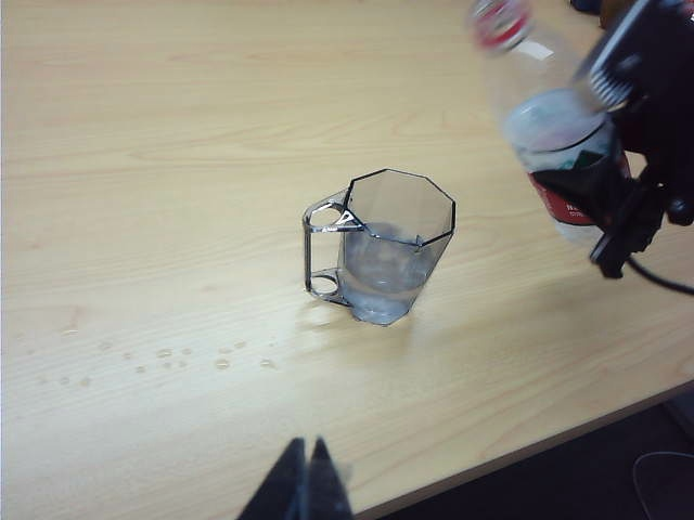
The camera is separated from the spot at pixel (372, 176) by 36.5cm.
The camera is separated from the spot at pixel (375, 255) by 33.9cm.
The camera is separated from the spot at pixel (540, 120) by 31.6cm.
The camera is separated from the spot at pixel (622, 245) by 31.6cm.
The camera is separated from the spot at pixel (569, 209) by 34.6cm.
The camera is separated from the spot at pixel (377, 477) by 31.7cm.
